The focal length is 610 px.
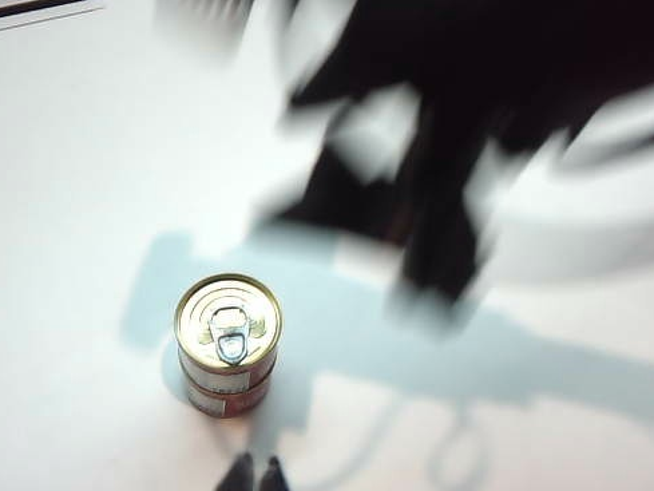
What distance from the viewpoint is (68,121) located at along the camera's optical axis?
47.0cm

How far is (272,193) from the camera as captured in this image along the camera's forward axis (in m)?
0.46

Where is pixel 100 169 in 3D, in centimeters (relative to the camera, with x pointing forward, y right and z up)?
(44.9, -16.8, 5.7)

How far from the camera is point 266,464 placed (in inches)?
13.73

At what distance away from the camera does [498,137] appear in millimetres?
188

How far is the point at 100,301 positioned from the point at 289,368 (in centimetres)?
12.9

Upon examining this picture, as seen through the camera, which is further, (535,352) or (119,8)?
(119,8)

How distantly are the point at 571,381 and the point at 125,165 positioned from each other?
35.1 cm

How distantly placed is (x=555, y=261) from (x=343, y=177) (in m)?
0.29

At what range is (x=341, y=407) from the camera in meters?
0.37

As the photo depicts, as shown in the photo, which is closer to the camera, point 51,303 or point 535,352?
point 51,303

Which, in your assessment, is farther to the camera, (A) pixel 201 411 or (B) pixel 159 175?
(B) pixel 159 175

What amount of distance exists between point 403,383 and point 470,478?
0.217ft

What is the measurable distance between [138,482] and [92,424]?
4.3 cm

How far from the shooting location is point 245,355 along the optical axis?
11.99 inches

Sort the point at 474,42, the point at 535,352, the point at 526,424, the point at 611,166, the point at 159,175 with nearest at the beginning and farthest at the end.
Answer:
the point at 474,42, the point at 526,424, the point at 535,352, the point at 159,175, the point at 611,166

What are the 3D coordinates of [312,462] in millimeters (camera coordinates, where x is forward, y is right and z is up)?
(353, -9, -125)

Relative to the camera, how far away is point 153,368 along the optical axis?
37.0 centimetres

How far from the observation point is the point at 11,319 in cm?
37.4

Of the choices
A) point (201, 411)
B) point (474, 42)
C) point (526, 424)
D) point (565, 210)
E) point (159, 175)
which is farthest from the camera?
point (565, 210)

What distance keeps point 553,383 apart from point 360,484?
0.15 meters

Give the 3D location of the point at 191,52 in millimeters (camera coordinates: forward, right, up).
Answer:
(534, -120, 171)

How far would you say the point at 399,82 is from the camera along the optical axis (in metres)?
0.18
